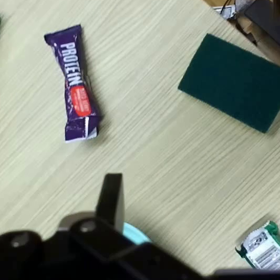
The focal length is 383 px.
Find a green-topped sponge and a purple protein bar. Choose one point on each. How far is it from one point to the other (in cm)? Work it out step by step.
Green-topped sponge: pixel (238, 83), depth ≈ 40.7 cm
Purple protein bar: pixel (75, 84), depth ≈ 45.3 cm
Difference across the image ≈ 18.2 cm
Depth difference = 45.3 − 40.7 = 4.6 cm
Total distance = √(difference across the image² + depth difference²) = √(18.2² + 4.6²) = 18.8 cm
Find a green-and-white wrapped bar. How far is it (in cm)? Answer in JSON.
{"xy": [269, 249], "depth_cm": 38.1}
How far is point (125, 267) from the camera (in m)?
0.088
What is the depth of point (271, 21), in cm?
104.4
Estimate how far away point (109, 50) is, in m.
0.476
